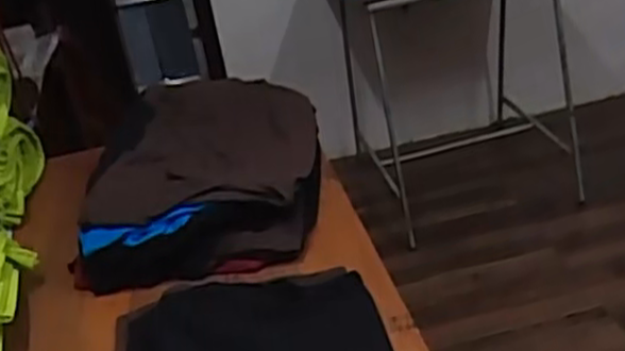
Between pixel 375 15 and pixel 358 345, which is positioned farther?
pixel 375 15

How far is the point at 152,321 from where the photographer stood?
1163 millimetres

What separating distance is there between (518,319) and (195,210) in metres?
1.379

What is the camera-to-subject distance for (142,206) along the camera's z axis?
125.8cm

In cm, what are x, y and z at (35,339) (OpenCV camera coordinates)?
(-40.0, 23.7, 120.0)

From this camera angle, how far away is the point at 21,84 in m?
1.877

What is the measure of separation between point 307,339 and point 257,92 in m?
0.662

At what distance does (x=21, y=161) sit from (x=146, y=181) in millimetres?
342

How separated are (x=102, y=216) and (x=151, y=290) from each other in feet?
0.444

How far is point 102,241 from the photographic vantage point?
1.245 m

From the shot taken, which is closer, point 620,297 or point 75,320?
point 75,320

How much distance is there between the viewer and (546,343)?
2.249m

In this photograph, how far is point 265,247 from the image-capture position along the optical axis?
128.0 cm

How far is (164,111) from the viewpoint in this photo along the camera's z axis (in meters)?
1.574

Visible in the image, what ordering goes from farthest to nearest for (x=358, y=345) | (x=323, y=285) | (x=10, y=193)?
(x=10, y=193), (x=323, y=285), (x=358, y=345)

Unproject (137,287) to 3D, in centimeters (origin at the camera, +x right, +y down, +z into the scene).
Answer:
(-26.5, 17.0, 125.0)

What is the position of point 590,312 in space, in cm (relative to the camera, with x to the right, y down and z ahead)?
(80.7, 39.7, 236.3)

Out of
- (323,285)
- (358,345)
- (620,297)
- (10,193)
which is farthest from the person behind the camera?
(620,297)

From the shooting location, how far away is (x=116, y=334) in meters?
1.193

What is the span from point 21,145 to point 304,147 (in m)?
0.532

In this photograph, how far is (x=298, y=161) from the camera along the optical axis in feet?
5.207

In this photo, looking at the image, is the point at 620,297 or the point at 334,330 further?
the point at 620,297

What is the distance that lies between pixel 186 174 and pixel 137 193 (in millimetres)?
89
